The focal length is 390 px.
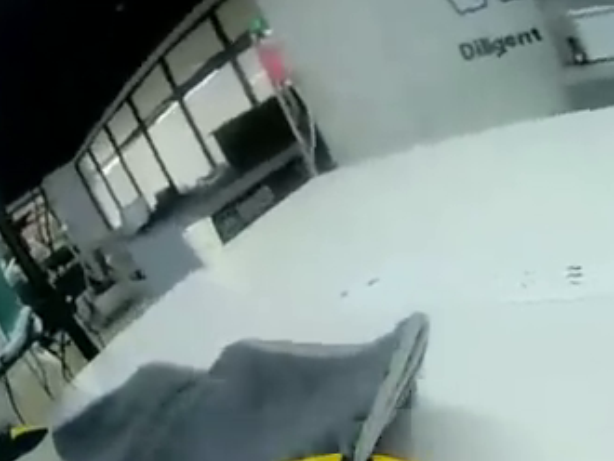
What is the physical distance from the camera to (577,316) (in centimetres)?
21.8

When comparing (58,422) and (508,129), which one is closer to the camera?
(58,422)

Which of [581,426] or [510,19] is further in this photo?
[510,19]

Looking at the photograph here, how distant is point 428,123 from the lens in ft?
8.12

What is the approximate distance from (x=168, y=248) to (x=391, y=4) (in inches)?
84.37

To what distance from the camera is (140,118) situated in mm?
5034

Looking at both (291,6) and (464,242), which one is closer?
(464,242)

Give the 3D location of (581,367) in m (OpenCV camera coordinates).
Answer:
(0.162, 0.077, 0.182)

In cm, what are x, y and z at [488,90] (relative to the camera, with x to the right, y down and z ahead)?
(110.6, -91.5, 218.0)

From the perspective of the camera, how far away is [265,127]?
3658 mm

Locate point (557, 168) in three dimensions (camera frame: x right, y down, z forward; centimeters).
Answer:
(33.5, -9.5, 45.4)

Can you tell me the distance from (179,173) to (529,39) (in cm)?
445.8

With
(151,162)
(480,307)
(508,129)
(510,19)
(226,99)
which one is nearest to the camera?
(480,307)

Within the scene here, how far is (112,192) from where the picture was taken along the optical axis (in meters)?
6.39

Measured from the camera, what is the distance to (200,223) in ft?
2.44

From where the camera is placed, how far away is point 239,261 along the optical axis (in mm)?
717

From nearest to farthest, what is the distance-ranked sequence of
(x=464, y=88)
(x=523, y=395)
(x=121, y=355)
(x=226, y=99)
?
(x=523, y=395) → (x=121, y=355) → (x=464, y=88) → (x=226, y=99)

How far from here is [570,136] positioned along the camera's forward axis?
0.54 m

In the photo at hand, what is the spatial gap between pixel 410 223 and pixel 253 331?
24.4 cm

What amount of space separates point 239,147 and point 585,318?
154.17 inches

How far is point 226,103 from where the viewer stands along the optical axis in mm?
4095

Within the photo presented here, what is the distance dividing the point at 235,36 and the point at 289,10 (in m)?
1.31

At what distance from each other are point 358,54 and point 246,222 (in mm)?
1331
